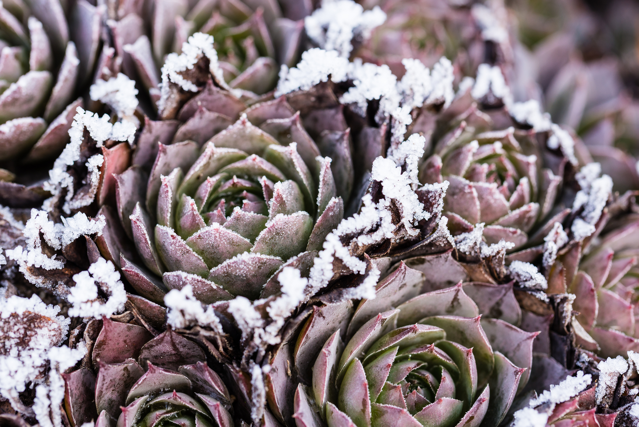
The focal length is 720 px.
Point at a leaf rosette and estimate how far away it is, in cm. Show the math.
Pixel: (229, 200)
Endpoints: (106, 257), (348, 139)
Apparent span = √((348 − 106)² + (257 − 139)²) = 269 px
Physical span ≈ 6.0 cm
Depth = focal length × physical span ÷ apparent span = 720 × 6.0 ÷ 269 = 16.1 cm
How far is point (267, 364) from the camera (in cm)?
14.3
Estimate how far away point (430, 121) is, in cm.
18.4
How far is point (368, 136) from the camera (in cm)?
17.1
